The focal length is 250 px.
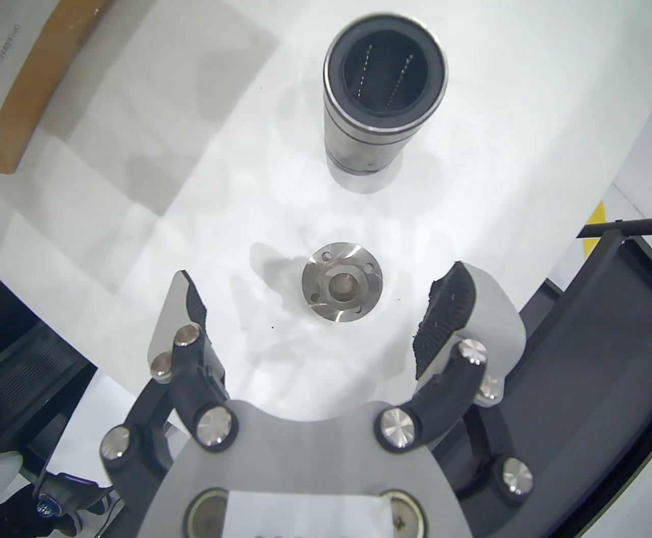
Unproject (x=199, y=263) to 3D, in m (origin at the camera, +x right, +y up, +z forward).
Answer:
(-0.090, -0.003, 0.176)

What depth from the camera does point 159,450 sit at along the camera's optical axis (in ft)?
0.21

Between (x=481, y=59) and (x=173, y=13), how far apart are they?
0.729 feet

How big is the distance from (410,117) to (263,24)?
0.14m

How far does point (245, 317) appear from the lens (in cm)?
17.9

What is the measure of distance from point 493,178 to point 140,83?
26.3 cm

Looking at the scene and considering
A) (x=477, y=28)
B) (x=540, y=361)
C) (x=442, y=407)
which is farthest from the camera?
(x=540, y=361)

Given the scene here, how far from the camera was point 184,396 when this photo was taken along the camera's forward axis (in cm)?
6.8

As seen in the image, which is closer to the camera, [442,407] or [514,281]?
[442,407]

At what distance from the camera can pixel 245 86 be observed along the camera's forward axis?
16.2cm

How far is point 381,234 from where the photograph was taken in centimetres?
17.0

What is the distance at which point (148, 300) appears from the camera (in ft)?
0.59

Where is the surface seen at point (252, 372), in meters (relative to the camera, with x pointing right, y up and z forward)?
(-0.053, -0.087, 0.183)

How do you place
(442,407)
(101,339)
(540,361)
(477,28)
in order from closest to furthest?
(442,407), (477,28), (101,339), (540,361)

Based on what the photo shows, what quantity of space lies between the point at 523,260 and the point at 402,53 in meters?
0.16

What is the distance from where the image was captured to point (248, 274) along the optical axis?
0.18m

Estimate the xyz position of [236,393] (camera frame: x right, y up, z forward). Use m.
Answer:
(-0.067, -0.105, 0.185)

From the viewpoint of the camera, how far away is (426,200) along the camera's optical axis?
0.17 metres

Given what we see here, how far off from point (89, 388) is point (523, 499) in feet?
2.14

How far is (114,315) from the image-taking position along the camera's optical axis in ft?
0.60

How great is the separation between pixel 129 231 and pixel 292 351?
153mm

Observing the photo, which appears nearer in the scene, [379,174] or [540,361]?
[379,174]

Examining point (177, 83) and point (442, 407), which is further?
point (177, 83)
